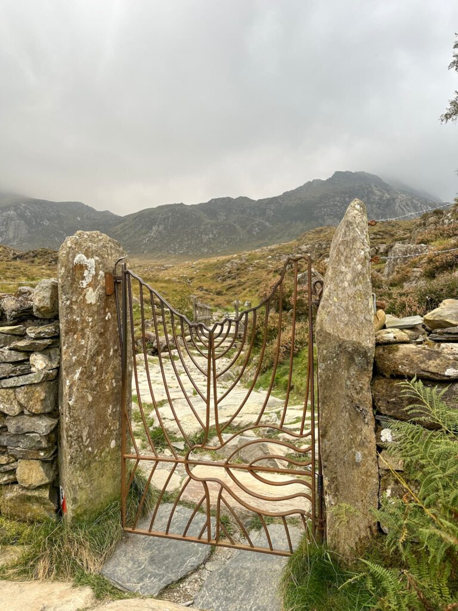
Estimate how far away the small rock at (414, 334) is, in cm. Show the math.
Edges: (405, 332), (425, 328)
Actual size: about 17.8 cm
Size in pixels = sqrt((425 - 405)^2 + (332 - 328)^2) = 20 px
Focal length: about 340 px
Depth = focal length * actual size / size in pixels = 340 * 17.8 / 20 = 302.6 cm
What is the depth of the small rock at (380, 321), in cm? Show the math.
Edges: (379, 309), (379, 330)
Actual size: about 18.6 cm
Size in pixels = 330 - 309 = 21 px
Depth = focal length * actual size / size in pixels = 340 * 18.6 / 21 = 301.1 cm
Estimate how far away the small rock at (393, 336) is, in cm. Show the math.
Edges: (375, 339), (409, 338)
Actual size: about 26.5 cm
Size in pixels = sqrt((409 - 375)^2 + (339 - 338)^2) = 34 px
Depth = focal length * actual size / size in pixels = 340 * 26.5 / 34 = 265.0 cm
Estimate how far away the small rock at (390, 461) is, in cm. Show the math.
Edges: (378, 461), (403, 461)
Actual size: about 18.2 cm
Size in pixels = 403 - 378 = 25 px
Depth = focal length * actual size / size in pixels = 340 * 18.2 / 25 = 247.5 cm
